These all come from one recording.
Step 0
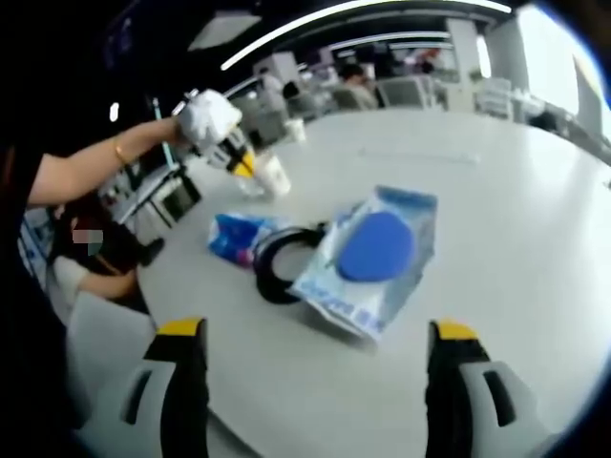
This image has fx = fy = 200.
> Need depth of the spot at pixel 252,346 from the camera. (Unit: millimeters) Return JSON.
{"estimate_mm": 193}
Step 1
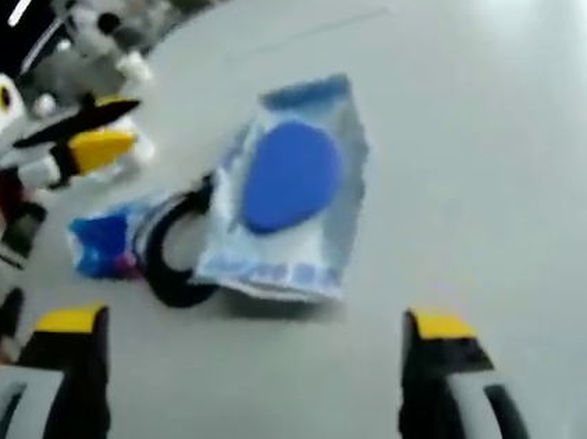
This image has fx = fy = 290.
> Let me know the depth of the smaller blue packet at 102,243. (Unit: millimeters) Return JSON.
{"estimate_mm": 300}
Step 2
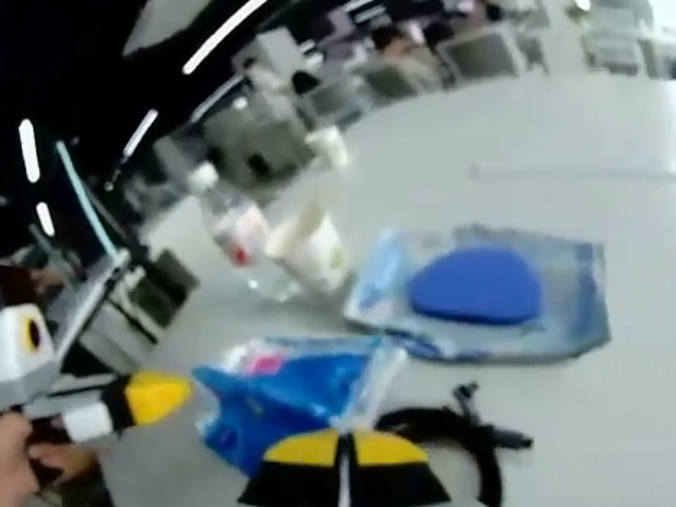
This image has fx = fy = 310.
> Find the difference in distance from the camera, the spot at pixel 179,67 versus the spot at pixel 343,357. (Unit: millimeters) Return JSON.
{"estimate_mm": 3524}
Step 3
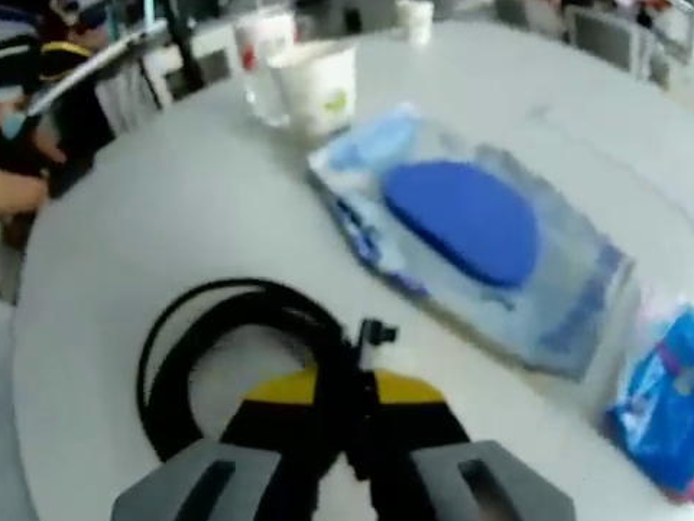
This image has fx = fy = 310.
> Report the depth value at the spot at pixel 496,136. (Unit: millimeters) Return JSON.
{"estimate_mm": 237}
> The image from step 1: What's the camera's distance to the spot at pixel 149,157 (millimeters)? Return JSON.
{"estimate_mm": 382}
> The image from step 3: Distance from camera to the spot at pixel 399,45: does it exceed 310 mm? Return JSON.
{"estimate": true}
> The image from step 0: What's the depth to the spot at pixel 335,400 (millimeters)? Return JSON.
{"estimate_mm": 132}
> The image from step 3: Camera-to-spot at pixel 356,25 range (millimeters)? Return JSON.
{"estimate_mm": 3140}
